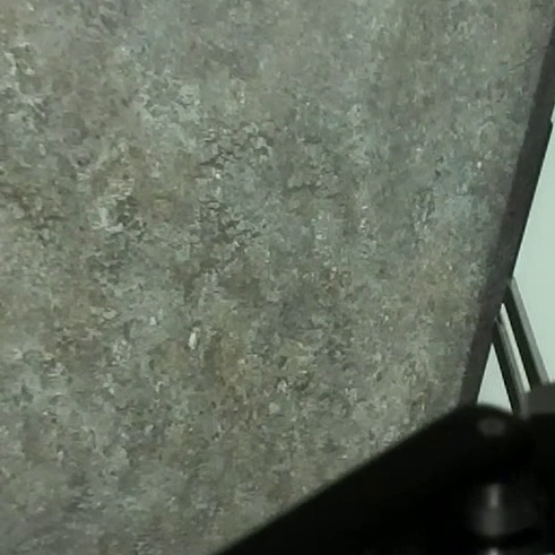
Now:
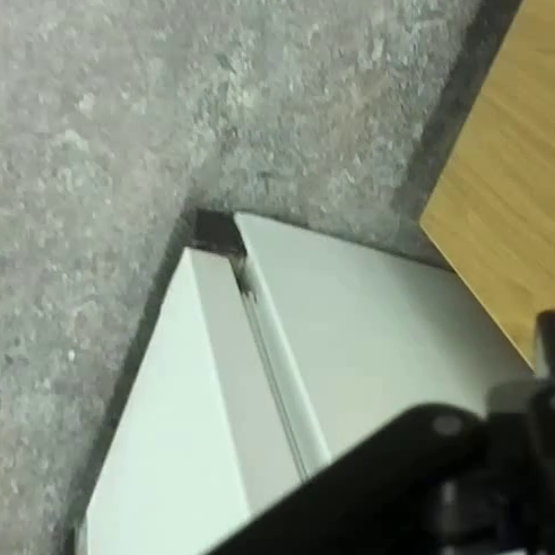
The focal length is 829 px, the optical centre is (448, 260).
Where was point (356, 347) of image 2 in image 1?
out of view
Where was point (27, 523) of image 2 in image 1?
[460, 291]
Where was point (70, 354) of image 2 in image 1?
[478, 164]
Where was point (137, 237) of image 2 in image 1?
[518, 66]
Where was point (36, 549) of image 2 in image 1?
[468, 310]
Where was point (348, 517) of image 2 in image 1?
on the gripper
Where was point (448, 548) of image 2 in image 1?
on the gripper
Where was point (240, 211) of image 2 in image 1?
out of view
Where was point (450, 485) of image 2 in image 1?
on the gripper
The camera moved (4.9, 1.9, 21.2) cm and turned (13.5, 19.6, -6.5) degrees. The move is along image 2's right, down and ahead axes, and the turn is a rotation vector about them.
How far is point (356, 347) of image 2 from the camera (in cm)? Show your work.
In image 1: out of view, so can't triangulate
Estimated depth ≈ 63.8 cm
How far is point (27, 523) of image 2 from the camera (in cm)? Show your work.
In image 1: (460, 291)
Lens distortion: small
Corrected for the turn = (460, 291) rotated by (-13.5, -19.6, 6.5) degrees = (144, 485)
Parallax in x = 144 - 27 = 117 px
Pixels from centre = 144 - 448 = -304 px
Depth = (focal length × move right - pixels from centre × move ahead) / parallax = (829 × 4.9 - (-304) × 21.2) / 117 = (4062.1 - (-6444.8)) / 117 = 10506.9 / 117 = 89.8 cm
